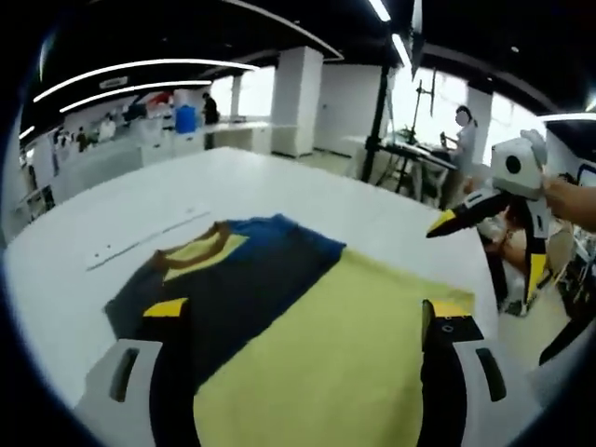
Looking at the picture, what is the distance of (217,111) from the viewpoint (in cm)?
368.6

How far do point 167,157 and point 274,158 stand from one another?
5.463 feet

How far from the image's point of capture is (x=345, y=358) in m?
0.152

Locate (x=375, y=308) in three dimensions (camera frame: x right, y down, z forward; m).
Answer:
(0.083, 0.106, 0.209)

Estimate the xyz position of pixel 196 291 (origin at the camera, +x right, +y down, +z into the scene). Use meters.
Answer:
(-0.130, 0.084, 0.196)

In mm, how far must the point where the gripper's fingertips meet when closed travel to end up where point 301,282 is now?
114

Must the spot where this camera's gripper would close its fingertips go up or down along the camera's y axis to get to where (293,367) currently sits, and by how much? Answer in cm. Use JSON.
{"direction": "down", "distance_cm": 8.3}

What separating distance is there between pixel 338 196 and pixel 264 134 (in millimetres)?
2739

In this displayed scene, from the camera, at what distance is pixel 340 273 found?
25.9 cm

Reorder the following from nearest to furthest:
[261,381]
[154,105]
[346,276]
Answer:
[261,381] → [346,276] → [154,105]

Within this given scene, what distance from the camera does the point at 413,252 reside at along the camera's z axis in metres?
0.313

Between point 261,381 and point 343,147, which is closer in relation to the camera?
point 261,381

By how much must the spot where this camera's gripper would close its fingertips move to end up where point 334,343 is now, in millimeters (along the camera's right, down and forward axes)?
(31, 73, 44)

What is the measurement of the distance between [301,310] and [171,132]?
243.5 centimetres

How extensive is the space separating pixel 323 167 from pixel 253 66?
12.860 feet

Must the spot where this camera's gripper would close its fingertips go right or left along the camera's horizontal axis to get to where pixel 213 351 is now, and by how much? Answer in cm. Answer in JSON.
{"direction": "left", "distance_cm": 8.4}

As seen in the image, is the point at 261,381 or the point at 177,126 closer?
the point at 261,381

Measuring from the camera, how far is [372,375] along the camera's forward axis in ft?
0.441

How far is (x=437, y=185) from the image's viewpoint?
5.813ft

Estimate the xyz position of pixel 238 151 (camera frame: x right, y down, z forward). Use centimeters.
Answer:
(-32.6, -32.8, 87.9)

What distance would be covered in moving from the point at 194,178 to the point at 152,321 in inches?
22.39

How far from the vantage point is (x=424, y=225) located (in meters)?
0.408

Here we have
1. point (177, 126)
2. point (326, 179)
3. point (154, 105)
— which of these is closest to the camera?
point (326, 179)

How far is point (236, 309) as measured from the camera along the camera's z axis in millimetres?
188

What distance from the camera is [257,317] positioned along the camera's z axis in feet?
0.607

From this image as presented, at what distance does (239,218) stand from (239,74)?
6360mm

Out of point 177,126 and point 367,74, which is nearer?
point 177,126
